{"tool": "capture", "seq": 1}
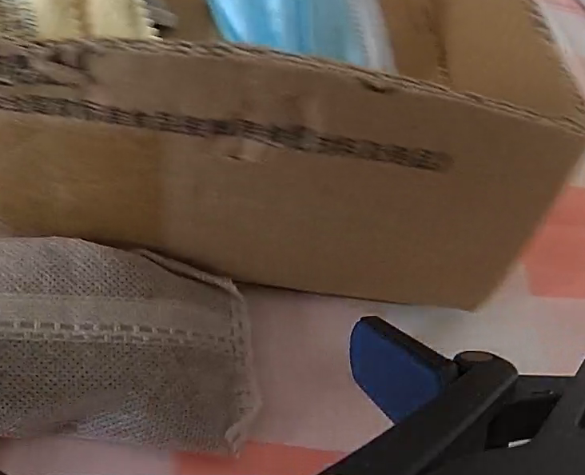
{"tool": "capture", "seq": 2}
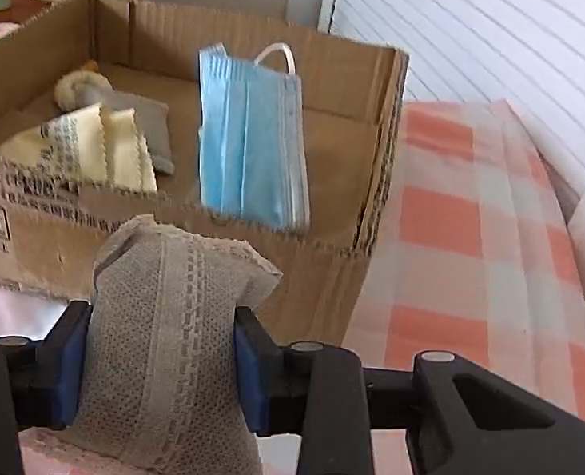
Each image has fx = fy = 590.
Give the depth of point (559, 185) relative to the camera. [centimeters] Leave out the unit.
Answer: 49
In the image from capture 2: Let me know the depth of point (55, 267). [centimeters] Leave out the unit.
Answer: 25
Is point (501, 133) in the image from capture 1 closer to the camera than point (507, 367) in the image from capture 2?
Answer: Yep
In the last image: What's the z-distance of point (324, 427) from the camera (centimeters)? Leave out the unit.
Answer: 8
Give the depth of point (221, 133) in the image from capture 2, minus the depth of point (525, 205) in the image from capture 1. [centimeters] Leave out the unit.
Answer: 16
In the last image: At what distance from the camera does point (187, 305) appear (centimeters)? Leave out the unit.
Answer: 13
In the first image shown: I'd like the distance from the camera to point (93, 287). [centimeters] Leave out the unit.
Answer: 14
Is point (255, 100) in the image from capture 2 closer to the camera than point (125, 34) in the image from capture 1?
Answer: Nope
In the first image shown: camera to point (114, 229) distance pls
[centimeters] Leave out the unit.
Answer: 15
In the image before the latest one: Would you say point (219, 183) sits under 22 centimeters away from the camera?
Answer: Yep
